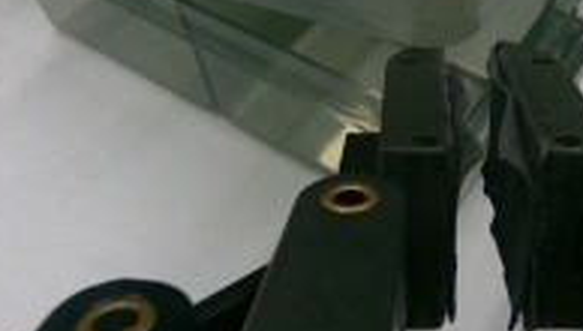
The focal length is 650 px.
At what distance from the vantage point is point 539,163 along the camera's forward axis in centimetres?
7.8

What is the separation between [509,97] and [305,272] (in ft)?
0.153

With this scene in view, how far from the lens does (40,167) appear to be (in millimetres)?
170

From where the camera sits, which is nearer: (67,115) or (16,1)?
(67,115)

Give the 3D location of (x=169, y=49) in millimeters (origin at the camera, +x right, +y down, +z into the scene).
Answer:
(-27, -27, 159)

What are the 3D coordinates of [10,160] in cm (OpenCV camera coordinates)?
(-6.5, -0.2, 17.2)

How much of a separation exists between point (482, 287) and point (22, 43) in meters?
0.141

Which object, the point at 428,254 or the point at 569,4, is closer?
the point at 428,254

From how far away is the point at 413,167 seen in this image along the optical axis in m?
0.077

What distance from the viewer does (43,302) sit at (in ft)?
0.488

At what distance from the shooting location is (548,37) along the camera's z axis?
122mm

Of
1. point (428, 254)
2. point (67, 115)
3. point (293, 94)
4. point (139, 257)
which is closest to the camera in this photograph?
point (428, 254)

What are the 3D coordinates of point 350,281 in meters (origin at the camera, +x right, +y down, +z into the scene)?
(0.006, 0.011, 0.061)

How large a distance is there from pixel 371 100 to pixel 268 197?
5.5cm

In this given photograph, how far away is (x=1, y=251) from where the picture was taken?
0.517ft

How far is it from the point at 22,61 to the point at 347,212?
0.483 ft

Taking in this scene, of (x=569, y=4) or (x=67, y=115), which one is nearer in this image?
(x=569, y=4)

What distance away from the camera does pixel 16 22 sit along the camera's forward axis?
201 millimetres

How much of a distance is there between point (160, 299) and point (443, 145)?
35 mm

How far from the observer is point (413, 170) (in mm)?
77

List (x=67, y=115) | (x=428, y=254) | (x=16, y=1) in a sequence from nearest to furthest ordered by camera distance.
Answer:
1. (x=428, y=254)
2. (x=67, y=115)
3. (x=16, y=1)

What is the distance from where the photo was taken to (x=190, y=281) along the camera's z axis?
0.481 ft
